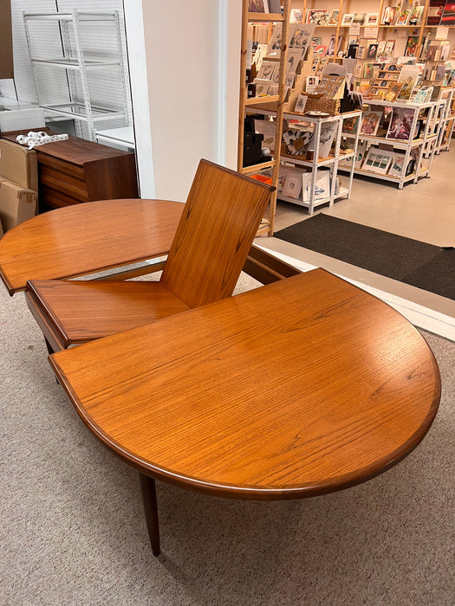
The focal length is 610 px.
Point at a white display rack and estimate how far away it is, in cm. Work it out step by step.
Pixel: (78, 67)
Opposite edges: (62, 12), (94, 140)
Apparent size = √((94 − 62)² + (140 − 12)²) = 132 px
Actual size ≈ 88.0 cm
Depth = focal length × actual size / apparent size = 610 × 88.0 / 132 = 406.7 cm
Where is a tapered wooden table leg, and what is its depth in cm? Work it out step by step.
Pixel: (151, 511)
Opposite edges: (146, 475), (157, 555)
Apparent size = √((157 − 146)² + (555 − 475)²) = 81 px
Actual size ≈ 28.2 cm
Depth = focal length × actual size / apparent size = 610 × 28.2 / 81 = 212.4 cm
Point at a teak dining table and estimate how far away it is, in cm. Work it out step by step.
Pixel: (261, 394)
Opposite edges: (77, 408), (438, 377)
Apparent size = √((438 − 77)² + (408 − 377)²) = 362 px
Actual size ≈ 116.2 cm
Depth = focal length × actual size / apparent size = 610 × 116.2 / 362 = 195.8 cm
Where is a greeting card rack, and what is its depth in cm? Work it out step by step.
Pixel: (318, 160)
Opposite edges: (308, 214), (328, 116)
Apparent size = √((328 − 308)² + (214 − 116)²) = 100 px
Actual size ≈ 74.8 cm
Depth = focal length × actual size / apparent size = 610 × 74.8 / 100 = 456.3 cm
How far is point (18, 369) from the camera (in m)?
2.865
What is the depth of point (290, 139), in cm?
456.3
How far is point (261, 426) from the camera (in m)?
1.881
